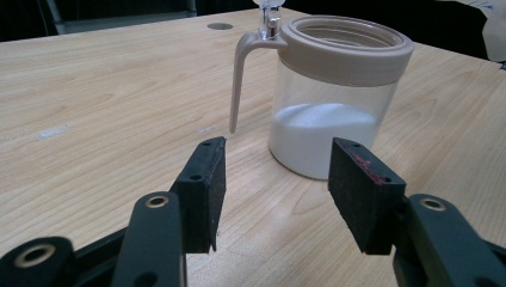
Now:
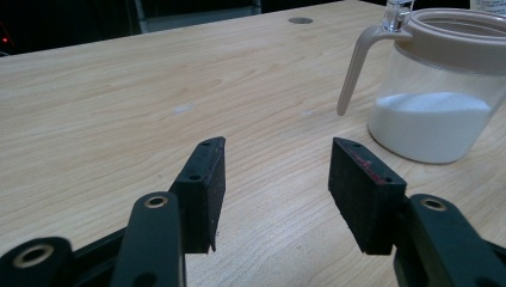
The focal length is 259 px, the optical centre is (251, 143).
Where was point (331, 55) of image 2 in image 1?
hidden
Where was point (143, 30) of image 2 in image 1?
[62, 35]
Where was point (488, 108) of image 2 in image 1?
[372, 120]
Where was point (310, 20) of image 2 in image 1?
[231, 26]
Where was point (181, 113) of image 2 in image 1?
[49, 138]
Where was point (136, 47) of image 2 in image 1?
[13, 55]
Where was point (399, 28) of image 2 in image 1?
[272, 35]
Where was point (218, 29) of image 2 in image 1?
[126, 35]
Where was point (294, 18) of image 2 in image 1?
[213, 24]
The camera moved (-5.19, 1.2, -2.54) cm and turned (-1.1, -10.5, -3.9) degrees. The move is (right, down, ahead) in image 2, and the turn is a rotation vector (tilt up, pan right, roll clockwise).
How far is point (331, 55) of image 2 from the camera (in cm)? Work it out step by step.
In image 1: hidden, so can't triangulate
Depth by eye ≈ 37.0 cm
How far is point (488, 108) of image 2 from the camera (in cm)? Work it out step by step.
In image 1: (372, 120)
Lens distortion: small
With the camera's turn undone = (372, 120) rotated by (1.1, 10.5, 3.9) degrees = (438, 123)
Shift in x = 438 - 488 = -50 px
Pixels from centre = 438 - 251 = 187 px
Depth = (focal length · move right - pixels from centre · move ahead) / shift = (259 · (-5.19) - 187 · (-2.54)) / (-50) = (-1344.21 - (-474.98)) / (-50) = -869.23 / (-50) = 17.4 cm
